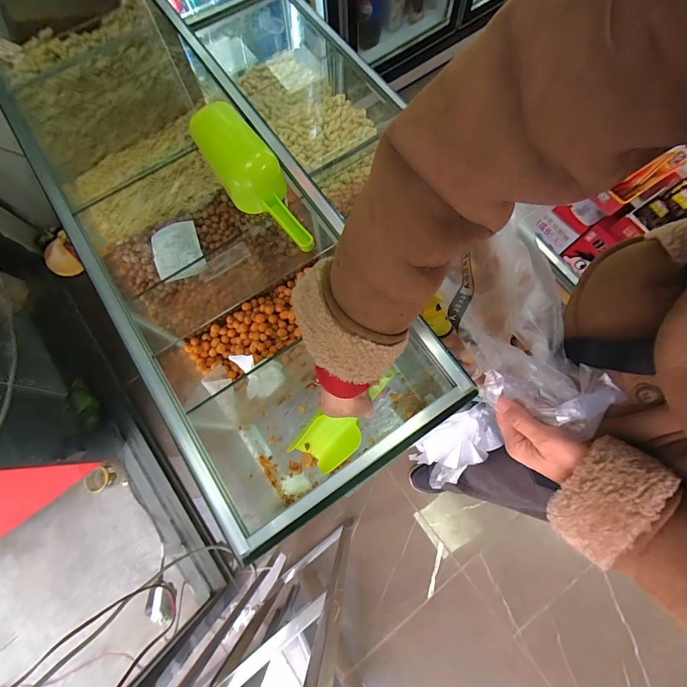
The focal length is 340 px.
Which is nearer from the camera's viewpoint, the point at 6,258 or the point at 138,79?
the point at 138,79

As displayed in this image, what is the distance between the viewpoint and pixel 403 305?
0.292 m

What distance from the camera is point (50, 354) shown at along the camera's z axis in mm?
1173

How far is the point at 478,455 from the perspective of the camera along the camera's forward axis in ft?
1.975

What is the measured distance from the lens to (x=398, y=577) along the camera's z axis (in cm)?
107.8

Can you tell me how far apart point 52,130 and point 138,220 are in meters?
0.180

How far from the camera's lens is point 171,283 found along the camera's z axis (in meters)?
0.538

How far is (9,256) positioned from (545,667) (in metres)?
2.118

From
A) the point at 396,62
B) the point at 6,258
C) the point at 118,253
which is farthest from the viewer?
the point at 396,62

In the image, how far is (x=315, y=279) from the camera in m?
0.332

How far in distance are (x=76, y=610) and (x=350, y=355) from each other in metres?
1.329

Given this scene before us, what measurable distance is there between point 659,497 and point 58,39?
1.075 metres

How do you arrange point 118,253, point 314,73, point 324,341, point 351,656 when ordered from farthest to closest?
point 351,656 > point 314,73 > point 118,253 > point 324,341

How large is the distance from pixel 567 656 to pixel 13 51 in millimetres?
1904

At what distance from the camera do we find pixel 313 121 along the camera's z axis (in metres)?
0.783

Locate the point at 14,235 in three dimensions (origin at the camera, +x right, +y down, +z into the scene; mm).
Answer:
(-1154, -379, 1211)

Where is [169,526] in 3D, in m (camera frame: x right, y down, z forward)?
(-0.537, 0.565, 1.063)

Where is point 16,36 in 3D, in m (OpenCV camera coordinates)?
(-0.878, -0.826, 0.926)

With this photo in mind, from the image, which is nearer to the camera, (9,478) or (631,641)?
(9,478)

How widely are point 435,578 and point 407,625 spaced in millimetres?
154

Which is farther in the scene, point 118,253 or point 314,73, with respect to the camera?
point 314,73

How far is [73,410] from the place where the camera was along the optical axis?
1095 mm

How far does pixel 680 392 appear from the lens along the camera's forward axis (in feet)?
0.653
